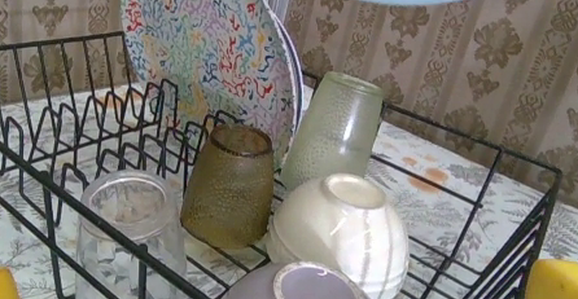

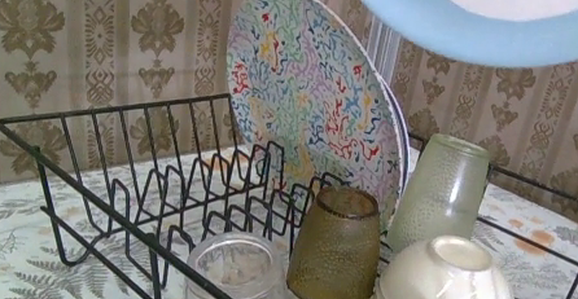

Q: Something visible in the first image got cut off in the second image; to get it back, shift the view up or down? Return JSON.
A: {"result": "down"}
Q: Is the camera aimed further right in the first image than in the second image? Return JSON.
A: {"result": "yes"}
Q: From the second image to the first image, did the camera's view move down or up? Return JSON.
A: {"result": "down"}
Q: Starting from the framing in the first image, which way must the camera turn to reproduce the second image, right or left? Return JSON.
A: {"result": "left"}
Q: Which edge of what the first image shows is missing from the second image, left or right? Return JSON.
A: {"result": "right"}
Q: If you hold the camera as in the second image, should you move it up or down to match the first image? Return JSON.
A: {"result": "down"}
